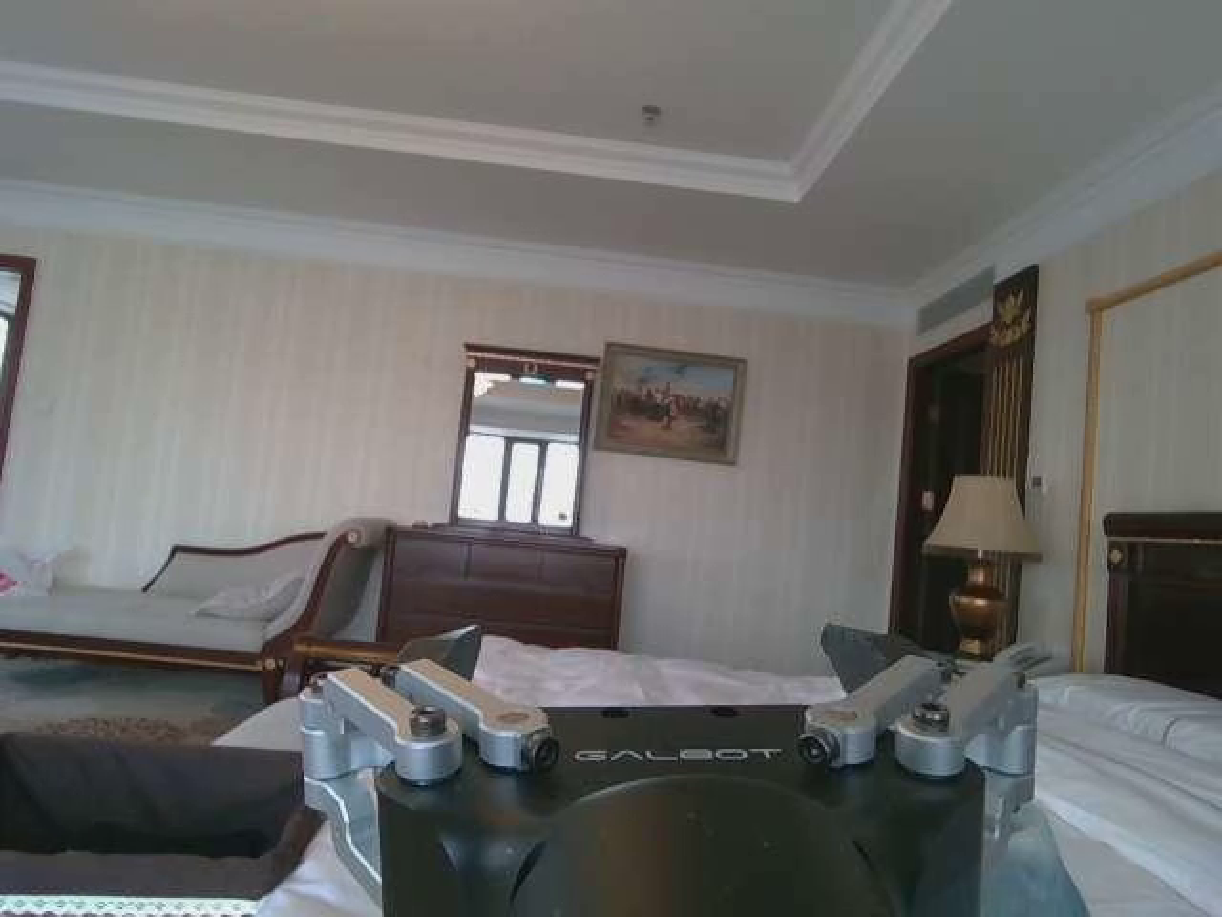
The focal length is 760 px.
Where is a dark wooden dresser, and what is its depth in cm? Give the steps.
Position in the image: (548, 591)
Endpoints: (383, 582), (622, 589)
Apparent size = sqrt((622 - 383)**2 + (589 - 582)**2) = 239 px
Physical size ~ 114.7 cm
Depth = focal length * physical size / apparent size = 760 * 114.7 / 239 = 364.7 cm
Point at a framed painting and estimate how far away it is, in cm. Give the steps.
Position in the image: (669, 402)
Endpoints: (599, 395), (739, 411)
Apparent size = sqrt((739 - 599)**2 + (411 - 395)**2) = 141 px
Physical size ~ 80.2 cm
Depth = focal length * physical size / apparent size = 760 * 80.2 / 141 = 432.3 cm
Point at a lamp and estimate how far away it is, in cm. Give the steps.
Position in the image: (982, 520)
Endpoints: (951, 616), (1013, 480)
Apparent size = sqrt((1013 - 951)**2 + (616 - 480)**2) = 149 px
Physical size ~ 58.7 cm
Depth = focal length * physical size / apparent size = 760 * 58.7 / 149 = 299.4 cm
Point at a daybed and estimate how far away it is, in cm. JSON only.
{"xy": [149, 625], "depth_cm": 324.2}
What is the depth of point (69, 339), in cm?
400.0
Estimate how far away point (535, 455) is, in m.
4.145
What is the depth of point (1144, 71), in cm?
229.4
